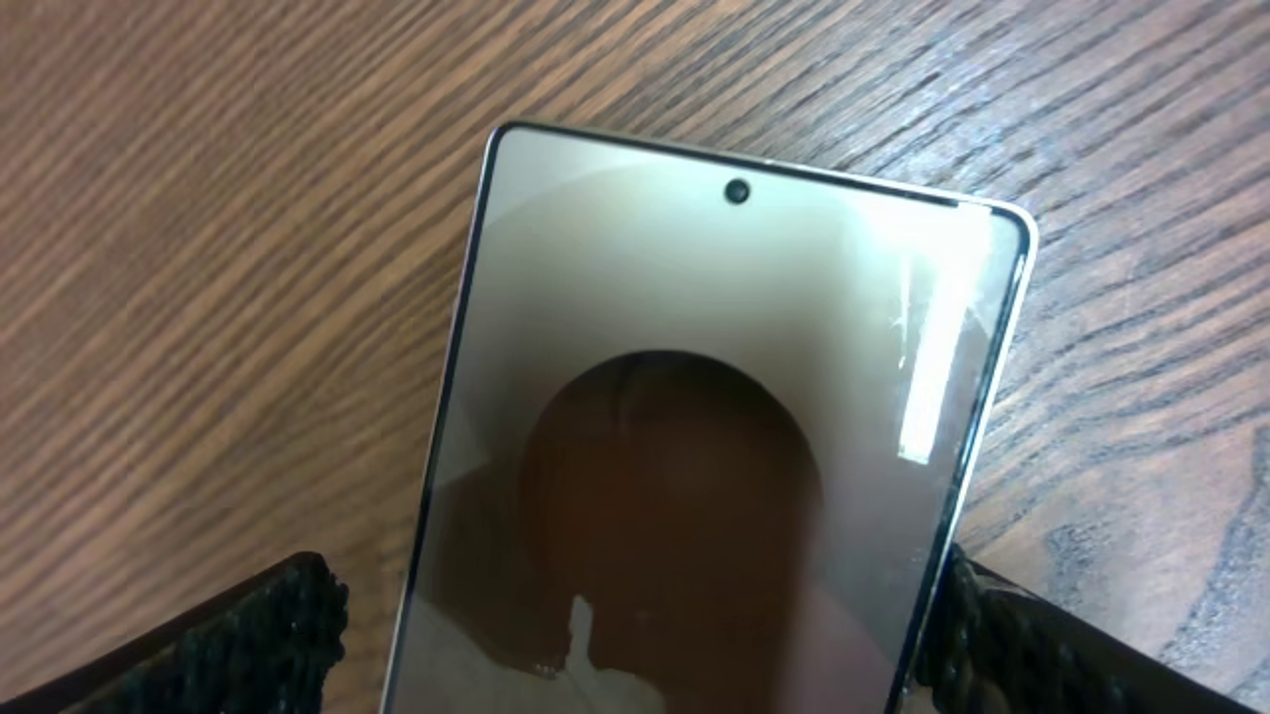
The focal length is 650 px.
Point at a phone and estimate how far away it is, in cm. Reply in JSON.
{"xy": [735, 314], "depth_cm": 9.1}
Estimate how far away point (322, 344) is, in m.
0.118
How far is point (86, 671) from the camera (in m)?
0.061
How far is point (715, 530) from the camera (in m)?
0.093
